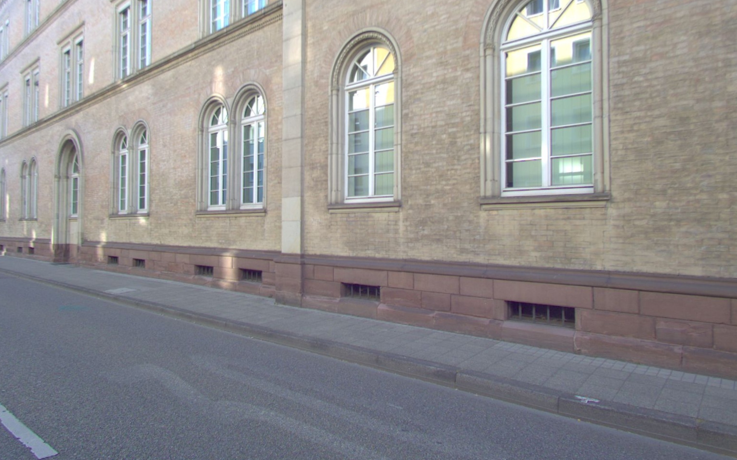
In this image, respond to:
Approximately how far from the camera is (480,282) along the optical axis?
6.54 meters

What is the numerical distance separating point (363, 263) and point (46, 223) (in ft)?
57.7

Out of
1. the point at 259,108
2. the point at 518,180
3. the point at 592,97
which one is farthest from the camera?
the point at 259,108

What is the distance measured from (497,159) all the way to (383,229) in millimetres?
2062

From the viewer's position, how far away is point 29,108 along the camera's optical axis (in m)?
20.9

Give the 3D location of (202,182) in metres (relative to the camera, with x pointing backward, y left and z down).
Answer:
(-11.65, 4.15, -1.16)

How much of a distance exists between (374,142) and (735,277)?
4.97m

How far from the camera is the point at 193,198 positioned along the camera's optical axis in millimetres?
11784

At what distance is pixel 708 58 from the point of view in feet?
16.7

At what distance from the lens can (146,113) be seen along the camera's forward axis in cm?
1350

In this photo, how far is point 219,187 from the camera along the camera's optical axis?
11.4m

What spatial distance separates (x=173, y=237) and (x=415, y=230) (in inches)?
308

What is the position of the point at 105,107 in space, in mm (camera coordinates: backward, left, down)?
(-15346, 8827, -4012)

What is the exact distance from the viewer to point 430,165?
711cm

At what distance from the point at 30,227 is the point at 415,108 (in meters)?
21.1

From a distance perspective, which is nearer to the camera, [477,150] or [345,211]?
[477,150]

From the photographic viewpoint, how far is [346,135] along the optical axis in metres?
8.41

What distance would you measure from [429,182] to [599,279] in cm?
252

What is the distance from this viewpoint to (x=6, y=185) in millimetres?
23371

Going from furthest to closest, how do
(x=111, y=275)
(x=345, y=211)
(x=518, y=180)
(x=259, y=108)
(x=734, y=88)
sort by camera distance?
1. (x=111, y=275)
2. (x=259, y=108)
3. (x=345, y=211)
4. (x=518, y=180)
5. (x=734, y=88)

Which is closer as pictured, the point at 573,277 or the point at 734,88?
the point at 734,88

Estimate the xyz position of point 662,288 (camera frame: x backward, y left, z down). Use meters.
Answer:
(-5.29, -3.03, 0.59)
